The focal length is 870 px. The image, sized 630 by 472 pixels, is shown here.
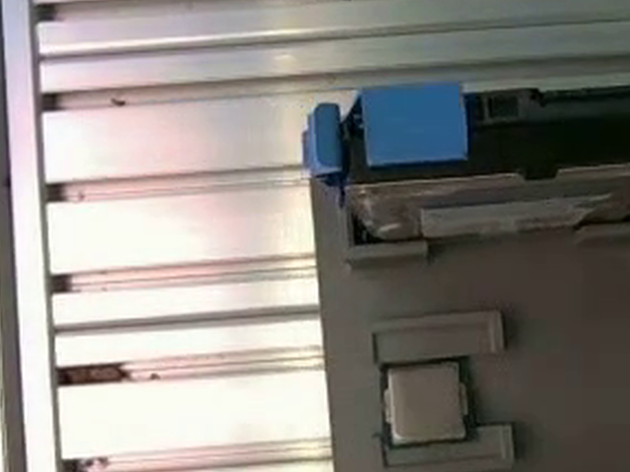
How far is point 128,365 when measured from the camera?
0.393 m

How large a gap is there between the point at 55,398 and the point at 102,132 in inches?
4.62

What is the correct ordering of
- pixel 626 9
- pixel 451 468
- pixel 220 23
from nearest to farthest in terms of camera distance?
pixel 451 468 → pixel 626 9 → pixel 220 23

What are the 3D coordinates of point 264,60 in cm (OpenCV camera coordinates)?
(-2.1, -7.7, 39.7)

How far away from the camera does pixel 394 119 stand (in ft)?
0.728

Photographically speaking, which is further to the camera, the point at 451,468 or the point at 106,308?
the point at 106,308

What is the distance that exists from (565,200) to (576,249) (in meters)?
0.102

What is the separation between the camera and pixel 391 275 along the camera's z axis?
0.368 meters

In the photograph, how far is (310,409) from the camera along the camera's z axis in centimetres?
37.6

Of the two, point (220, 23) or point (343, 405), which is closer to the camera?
point (343, 405)

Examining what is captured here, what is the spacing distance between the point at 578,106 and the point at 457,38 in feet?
0.569

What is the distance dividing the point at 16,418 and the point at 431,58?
239mm

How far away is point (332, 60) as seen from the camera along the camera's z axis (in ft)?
1.288

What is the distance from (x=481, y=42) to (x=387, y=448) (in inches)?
7.12

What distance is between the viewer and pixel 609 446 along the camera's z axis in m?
0.348

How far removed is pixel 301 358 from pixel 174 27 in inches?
6.17

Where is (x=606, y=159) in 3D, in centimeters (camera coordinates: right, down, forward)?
(7.5, -2.0, 21.8)

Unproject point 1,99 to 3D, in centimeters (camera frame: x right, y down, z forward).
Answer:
(-13.6, -5.9, 41.3)

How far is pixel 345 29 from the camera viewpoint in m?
0.394

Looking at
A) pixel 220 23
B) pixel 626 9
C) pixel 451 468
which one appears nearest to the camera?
pixel 451 468

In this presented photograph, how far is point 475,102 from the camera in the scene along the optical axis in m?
0.224

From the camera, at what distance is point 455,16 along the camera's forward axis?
387 millimetres

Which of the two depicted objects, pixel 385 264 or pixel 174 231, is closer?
pixel 385 264
